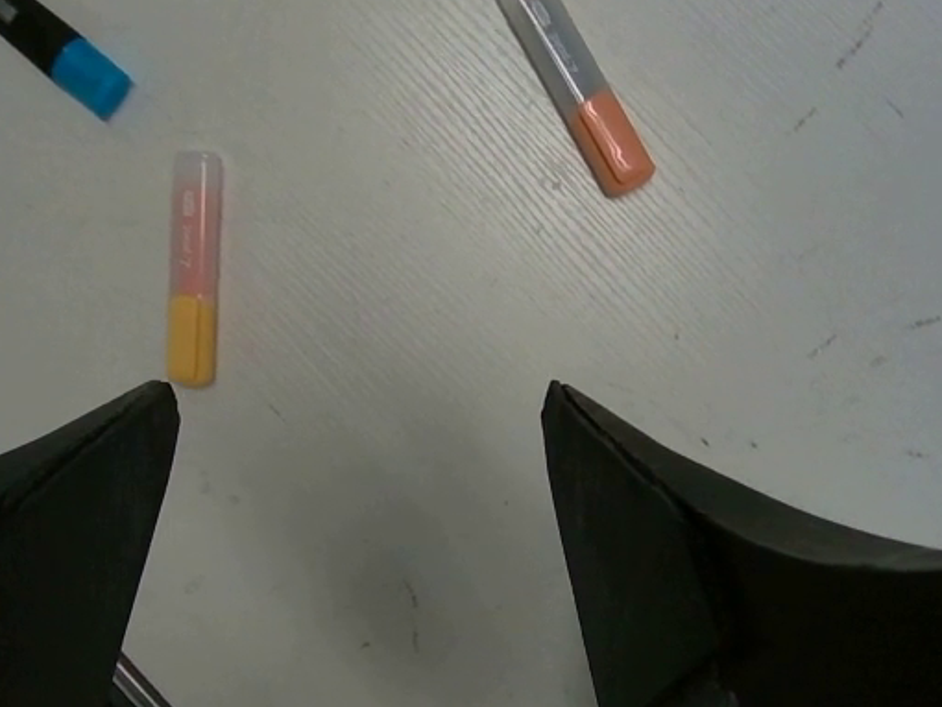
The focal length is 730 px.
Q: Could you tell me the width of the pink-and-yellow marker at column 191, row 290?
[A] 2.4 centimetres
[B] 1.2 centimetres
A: [A]
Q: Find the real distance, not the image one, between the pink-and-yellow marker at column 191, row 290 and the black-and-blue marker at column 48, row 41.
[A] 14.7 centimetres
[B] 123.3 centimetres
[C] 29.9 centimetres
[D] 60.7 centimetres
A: [A]
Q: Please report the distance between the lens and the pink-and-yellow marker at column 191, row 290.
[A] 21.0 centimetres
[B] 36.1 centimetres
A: [B]
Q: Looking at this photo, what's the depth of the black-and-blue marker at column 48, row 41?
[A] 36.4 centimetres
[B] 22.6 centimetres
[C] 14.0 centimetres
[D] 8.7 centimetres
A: [A]
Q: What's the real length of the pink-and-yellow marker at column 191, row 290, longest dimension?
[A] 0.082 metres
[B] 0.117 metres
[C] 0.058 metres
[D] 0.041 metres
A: [B]
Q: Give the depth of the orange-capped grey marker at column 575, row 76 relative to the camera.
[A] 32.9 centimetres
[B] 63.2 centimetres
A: [A]
